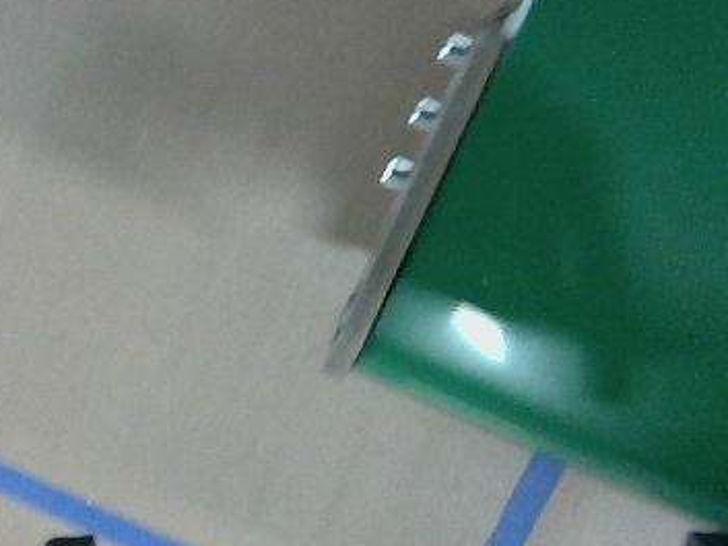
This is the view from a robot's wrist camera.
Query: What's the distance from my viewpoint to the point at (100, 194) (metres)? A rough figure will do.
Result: 0.27 metres
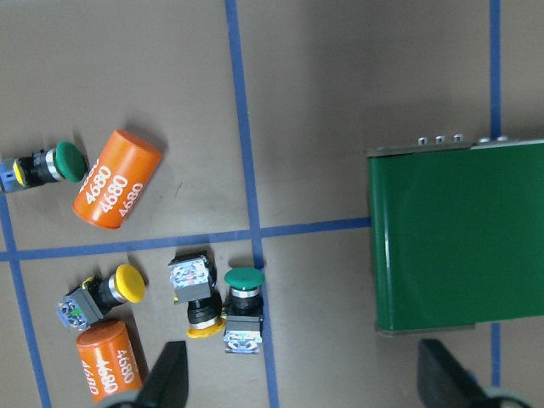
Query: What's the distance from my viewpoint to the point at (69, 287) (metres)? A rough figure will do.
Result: 0.40 metres
